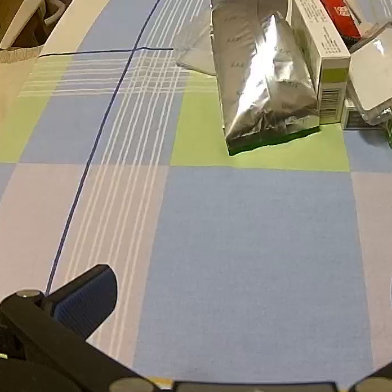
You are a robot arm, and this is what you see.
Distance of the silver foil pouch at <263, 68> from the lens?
Roughly 338 millimetres
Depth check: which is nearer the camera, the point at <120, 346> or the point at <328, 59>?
The point at <120, 346>
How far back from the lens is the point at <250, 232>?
Roughly 299 millimetres
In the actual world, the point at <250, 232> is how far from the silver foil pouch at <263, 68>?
Roughly 140 millimetres
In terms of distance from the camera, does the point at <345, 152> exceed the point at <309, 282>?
Yes
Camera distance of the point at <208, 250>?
Roughly 294 millimetres
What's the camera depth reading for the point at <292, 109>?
Roughly 336 millimetres
